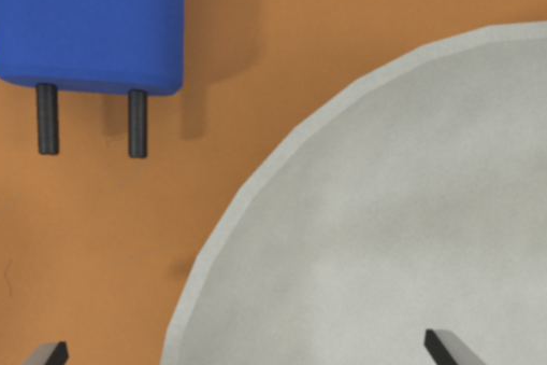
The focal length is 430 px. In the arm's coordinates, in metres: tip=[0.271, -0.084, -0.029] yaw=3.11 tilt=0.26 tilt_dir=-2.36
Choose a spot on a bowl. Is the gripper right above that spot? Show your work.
Bowl: pixel (397, 246)
Where the gripper would land: (236, 317)
Error right in the picture: about 0.051 m
Error up in the picture: about 0.012 m
Picture right, in the arm's axes = (cos(yaw), sin(yaw)) = (cos(3.11), sin(3.11)) = (-1.000, 0.032)
Picture up, in the arm's axes = (-sin(yaw), cos(yaw)) = (-0.032, -1.000)
Move = error right * picture right + error up * picture up = 0.051 * (-1.000, 0.032) + 0.012 * (-0.032, -1.000) = (-0.051, -0.010) m
Target = tip + move = (0.271, -0.084) + (-0.051, -0.010) = (0.220, -0.094) m
Length of the move = sqrt((-0.051)^2 + (-0.010)^2) = 0.052 m
Lined up (within 0.02 m)? 0.052 >= 0.02, so no
